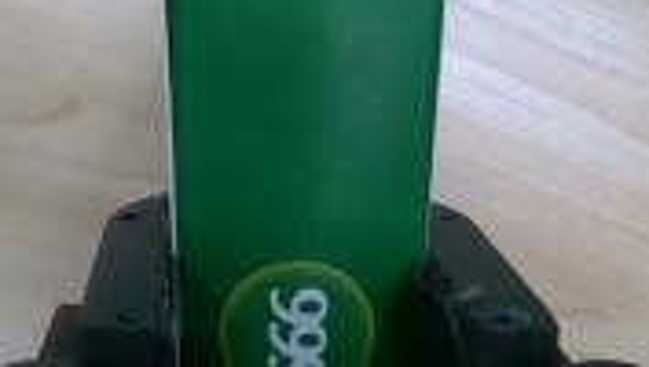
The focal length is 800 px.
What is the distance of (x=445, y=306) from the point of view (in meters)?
0.087

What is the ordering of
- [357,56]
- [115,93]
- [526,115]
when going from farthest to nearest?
[526,115] → [115,93] → [357,56]

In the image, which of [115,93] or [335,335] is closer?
[335,335]

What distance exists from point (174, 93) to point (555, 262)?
0.199 m

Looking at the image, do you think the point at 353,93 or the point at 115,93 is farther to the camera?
the point at 115,93

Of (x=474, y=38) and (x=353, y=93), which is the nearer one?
(x=353, y=93)

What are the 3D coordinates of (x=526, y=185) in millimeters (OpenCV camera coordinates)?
(60, 1, 254)

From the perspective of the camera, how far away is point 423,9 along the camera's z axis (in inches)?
3.37

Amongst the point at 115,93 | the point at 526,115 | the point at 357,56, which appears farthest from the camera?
the point at 526,115

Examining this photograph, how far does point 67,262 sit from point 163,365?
17.0 cm

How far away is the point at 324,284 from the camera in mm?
91

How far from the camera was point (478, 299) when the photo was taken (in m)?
0.086

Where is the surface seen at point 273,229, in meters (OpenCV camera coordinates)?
(-0.006, 0.005, 0.089)

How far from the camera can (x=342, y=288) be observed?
0.091 m

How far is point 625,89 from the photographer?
0.834 ft

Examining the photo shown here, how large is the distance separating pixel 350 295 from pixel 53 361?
34 mm

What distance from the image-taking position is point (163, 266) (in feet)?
0.296

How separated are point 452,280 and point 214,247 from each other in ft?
0.086

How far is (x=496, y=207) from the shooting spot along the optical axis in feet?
0.833

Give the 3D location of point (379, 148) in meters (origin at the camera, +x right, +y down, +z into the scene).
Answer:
(0.006, -0.004, 0.088)

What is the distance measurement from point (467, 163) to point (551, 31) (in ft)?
0.149

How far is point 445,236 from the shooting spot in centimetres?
10.4
